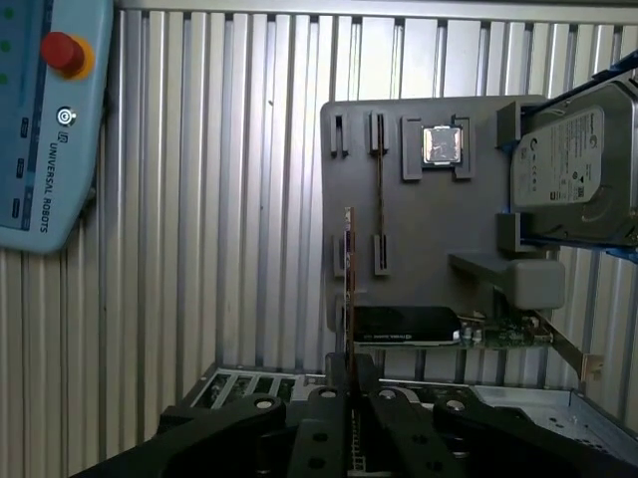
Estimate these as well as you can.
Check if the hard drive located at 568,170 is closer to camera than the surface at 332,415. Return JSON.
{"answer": false}
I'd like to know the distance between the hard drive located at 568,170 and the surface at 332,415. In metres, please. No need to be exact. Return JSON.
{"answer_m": 0.25}
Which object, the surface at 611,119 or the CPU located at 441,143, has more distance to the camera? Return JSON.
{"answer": "CPU located at 441,143"}
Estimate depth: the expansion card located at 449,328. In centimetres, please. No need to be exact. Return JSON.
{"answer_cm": 30}
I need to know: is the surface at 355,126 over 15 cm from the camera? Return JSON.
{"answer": true}
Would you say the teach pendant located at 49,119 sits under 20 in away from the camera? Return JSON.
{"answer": true}
